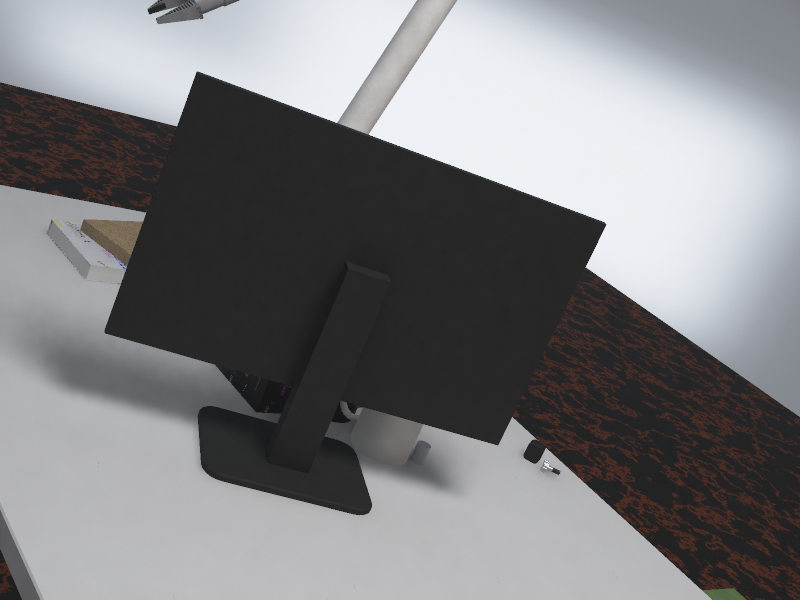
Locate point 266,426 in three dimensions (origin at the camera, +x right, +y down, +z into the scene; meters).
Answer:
(-0.175, 0.165, 1.475)

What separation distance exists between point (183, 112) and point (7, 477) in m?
0.426

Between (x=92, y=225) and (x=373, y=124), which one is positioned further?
(x=373, y=124)

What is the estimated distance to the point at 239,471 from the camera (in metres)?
1.339

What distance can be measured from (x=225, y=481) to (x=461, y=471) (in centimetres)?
41.6

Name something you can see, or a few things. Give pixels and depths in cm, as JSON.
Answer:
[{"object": "monitor", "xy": [341, 285], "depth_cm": 131.3}]

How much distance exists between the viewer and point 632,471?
14.448ft

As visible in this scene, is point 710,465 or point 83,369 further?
point 710,465

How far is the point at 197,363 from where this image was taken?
5.216 feet

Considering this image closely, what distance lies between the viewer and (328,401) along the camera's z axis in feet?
4.490

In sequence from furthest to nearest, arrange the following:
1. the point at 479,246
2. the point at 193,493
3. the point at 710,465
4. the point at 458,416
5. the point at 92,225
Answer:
the point at 710,465, the point at 92,225, the point at 458,416, the point at 479,246, the point at 193,493

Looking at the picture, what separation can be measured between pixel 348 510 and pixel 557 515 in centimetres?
37.8

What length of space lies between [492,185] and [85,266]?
0.699 m

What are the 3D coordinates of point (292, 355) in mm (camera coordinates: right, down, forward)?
(-130, 67, 1365)

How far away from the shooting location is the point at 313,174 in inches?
50.45

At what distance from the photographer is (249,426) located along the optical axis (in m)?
1.455

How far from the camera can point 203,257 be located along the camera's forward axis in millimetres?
1294

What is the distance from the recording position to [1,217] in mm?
1792
